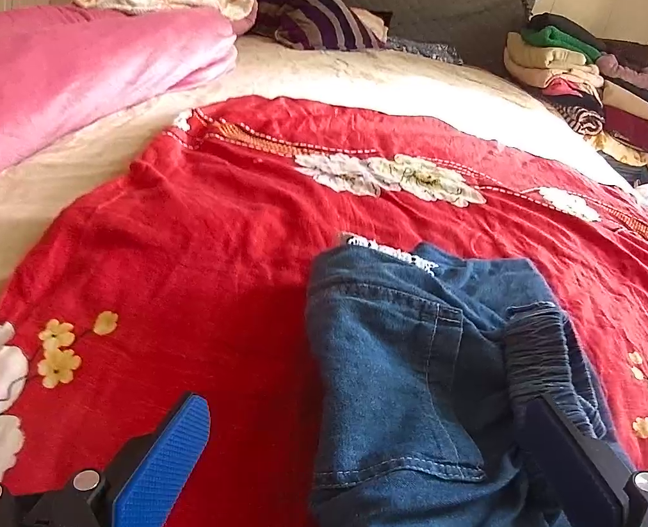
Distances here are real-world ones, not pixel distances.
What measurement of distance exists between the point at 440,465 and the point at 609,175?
829 millimetres

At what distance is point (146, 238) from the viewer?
25.0 cm

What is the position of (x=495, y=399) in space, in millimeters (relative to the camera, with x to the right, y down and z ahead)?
(79, 63, 163)

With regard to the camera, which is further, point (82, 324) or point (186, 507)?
point (82, 324)

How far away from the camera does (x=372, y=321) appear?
0.180 meters

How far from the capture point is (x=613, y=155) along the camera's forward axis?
1310mm

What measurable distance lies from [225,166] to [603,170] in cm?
77.8

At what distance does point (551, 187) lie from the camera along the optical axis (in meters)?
0.495

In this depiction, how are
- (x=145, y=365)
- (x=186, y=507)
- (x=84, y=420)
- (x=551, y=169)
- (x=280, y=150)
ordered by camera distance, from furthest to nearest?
(x=551, y=169) > (x=280, y=150) > (x=145, y=365) > (x=84, y=420) > (x=186, y=507)

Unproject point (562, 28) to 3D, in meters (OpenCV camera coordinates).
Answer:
(1.003, -1.068, 1.267)

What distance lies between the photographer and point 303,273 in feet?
0.848

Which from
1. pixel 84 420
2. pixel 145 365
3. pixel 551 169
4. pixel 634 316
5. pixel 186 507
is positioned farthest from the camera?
pixel 551 169

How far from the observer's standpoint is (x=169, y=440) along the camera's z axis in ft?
0.287

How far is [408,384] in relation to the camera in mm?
165

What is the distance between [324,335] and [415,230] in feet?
0.597

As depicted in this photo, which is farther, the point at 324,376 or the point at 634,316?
the point at 634,316

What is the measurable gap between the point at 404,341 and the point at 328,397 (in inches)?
1.98

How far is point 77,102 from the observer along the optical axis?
43.7cm

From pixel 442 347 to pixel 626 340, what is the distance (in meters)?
0.215

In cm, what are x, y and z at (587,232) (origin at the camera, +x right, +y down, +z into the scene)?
(30.6, -4.2, 38.6)

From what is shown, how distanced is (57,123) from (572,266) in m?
0.642

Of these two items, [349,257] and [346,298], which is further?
[349,257]

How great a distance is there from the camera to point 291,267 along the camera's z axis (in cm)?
26.2
